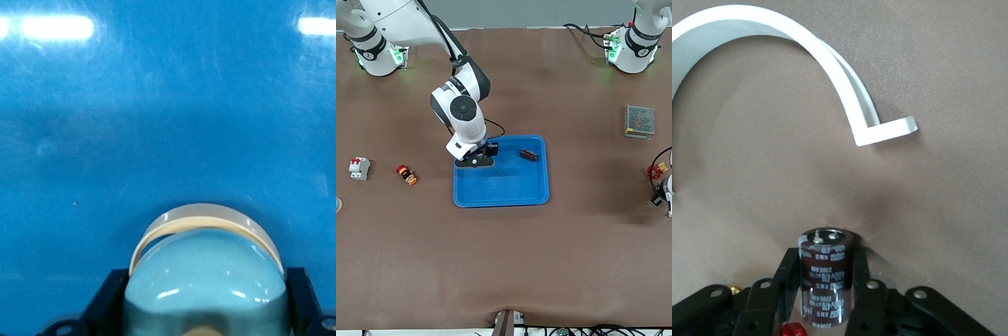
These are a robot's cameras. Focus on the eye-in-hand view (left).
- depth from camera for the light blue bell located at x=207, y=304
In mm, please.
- 121 mm.
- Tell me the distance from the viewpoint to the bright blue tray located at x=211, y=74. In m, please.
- 0.155 m.
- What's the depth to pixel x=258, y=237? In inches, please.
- 5.6 in.
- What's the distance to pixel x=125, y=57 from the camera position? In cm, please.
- 16.0 cm.
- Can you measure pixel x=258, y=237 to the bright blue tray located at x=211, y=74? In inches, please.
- 2.5 in.
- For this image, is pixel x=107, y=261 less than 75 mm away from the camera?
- No.
